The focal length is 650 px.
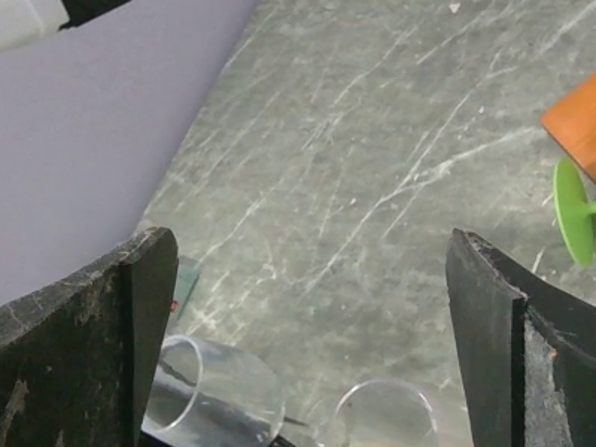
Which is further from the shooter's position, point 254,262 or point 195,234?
point 195,234

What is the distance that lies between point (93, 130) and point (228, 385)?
0.475m

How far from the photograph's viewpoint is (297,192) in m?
0.658

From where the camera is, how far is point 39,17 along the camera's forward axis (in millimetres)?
361

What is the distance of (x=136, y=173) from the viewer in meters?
0.822

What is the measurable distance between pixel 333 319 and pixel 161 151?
38.4 cm

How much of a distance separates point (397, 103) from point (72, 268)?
444 mm

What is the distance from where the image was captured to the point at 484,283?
0.371 feet

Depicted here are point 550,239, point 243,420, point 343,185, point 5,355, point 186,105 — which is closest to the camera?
point 5,355

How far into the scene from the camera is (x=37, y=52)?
2.339 ft

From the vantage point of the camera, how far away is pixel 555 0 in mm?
548

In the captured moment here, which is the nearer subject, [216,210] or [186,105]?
[216,210]

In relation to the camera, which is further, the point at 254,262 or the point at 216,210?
the point at 216,210

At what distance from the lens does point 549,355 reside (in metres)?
0.080

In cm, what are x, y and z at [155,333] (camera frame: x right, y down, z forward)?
(-3.0, 2.3, 13.9)

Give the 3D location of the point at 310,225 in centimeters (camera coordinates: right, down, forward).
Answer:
(1.3, 0.1, 62.6)

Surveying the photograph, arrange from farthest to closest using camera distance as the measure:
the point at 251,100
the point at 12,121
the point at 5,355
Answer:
the point at 251,100
the point at 12,121
the point at 5,355

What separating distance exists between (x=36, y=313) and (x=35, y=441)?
1.9cm

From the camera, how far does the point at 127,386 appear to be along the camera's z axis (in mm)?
122

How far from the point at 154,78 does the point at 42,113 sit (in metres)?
0.143

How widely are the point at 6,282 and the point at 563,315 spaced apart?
2.484 feet

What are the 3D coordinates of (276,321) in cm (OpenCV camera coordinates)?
(-1.9, 8.8, 60.5)

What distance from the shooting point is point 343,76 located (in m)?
0.686
